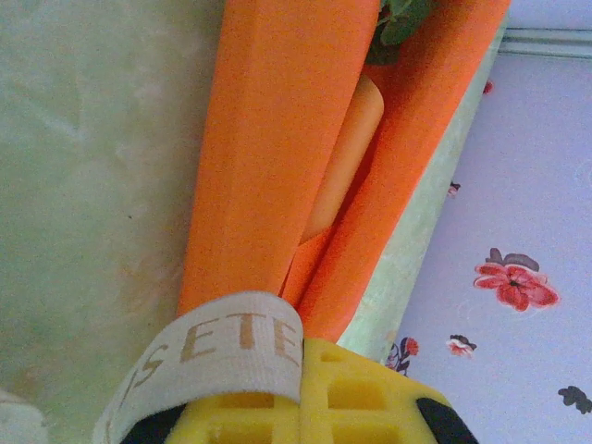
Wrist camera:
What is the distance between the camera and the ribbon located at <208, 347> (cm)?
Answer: Roughly 6.2 cm.
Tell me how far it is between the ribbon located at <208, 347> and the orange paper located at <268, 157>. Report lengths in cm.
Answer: ~7.8 cm
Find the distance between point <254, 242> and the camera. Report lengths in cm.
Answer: About 13.6 cm from the camera.
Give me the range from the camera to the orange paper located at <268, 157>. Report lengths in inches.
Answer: Looks like 5.0 in.
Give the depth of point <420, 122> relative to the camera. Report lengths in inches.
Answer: Looks like 6.9 in.
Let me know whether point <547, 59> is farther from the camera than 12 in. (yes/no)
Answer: yes
